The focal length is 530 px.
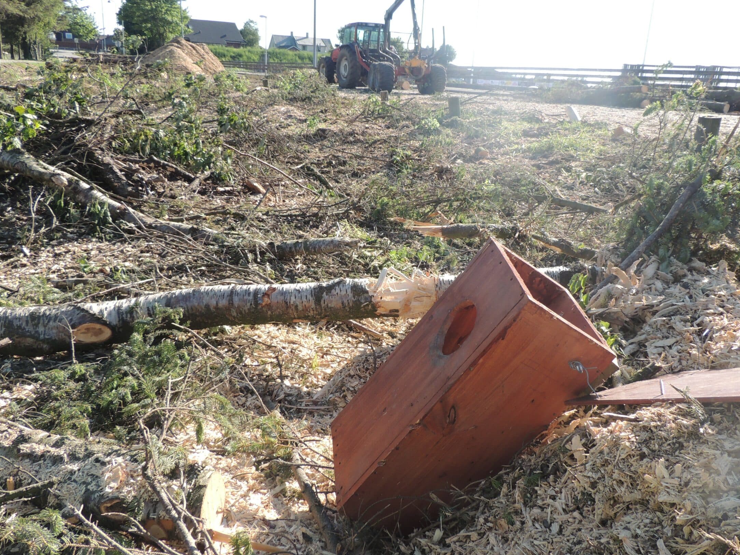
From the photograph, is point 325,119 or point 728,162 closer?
point 728,162

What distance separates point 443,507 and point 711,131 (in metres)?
5.19

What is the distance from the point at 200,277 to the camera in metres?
4.63

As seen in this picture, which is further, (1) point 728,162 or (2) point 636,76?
(2) point 636,76

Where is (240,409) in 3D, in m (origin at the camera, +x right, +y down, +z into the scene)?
(-0.78, 0.79, 3.22)

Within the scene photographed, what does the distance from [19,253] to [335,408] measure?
145 inches

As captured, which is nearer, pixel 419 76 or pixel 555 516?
pixel 555 516

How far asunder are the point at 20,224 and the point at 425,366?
206 inches

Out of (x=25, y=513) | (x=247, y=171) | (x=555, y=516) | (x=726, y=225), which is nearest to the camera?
(x=555, y=516)

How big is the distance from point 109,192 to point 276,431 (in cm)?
434

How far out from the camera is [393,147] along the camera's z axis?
10.1 m

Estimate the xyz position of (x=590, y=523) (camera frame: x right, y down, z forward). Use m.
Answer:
(0.74, 0.82, 1.75)

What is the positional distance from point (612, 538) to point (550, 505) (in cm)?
25

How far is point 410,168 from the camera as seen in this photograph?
8688 millimetres

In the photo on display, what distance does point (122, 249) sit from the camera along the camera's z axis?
517 centimetres

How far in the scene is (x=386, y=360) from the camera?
8.15 ft

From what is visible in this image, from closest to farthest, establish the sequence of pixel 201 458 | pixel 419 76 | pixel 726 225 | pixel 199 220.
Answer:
pixel 201 458 < pixel 726 225 < pixel 199 220 < pixel 419 76

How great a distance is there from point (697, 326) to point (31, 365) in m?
4.03

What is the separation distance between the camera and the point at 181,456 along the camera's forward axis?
7.63ft

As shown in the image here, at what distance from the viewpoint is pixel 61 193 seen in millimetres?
5828

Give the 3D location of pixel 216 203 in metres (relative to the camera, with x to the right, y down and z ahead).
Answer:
(-1.85, -0.89, 6.47)

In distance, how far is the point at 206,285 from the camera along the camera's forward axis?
4.20 meters

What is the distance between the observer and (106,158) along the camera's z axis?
647cm
